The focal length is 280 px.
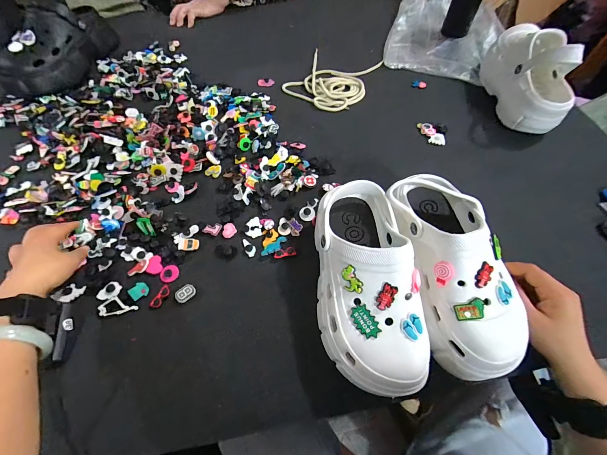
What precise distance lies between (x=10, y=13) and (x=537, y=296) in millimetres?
1141

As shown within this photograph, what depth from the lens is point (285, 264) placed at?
402 millimetres

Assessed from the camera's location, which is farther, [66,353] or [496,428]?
[496,428]

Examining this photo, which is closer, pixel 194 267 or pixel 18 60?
pixel 194 267

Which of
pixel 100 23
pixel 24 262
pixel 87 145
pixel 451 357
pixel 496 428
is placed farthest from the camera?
pixel 100 23

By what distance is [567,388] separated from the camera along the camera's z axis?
0.303 metres

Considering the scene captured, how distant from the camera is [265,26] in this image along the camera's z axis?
74.0 centimetres

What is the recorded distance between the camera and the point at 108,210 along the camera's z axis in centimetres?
43.8

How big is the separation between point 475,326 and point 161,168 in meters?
0.511

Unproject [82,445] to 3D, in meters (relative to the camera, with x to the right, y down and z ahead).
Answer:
(-0.242, 0.239, 0.305)

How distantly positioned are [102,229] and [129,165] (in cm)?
13.2

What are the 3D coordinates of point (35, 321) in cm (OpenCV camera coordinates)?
(-28.0, 9.8, 29.0)

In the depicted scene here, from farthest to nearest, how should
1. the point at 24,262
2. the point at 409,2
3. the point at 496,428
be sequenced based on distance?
the point at 409,2
the point at 496,428
the point at 24,262

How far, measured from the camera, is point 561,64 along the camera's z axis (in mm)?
469

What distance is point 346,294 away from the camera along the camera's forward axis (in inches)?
12.01

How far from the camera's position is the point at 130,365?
1.144 ft

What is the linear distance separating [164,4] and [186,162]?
744mm

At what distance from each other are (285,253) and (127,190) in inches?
11.98

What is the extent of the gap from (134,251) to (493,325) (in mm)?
469

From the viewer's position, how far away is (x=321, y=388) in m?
0.331

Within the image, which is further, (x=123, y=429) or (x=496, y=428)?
(x=496, y=428)

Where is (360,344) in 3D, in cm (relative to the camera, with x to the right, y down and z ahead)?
(5.8, 11.9, 28.4)

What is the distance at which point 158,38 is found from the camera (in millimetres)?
720
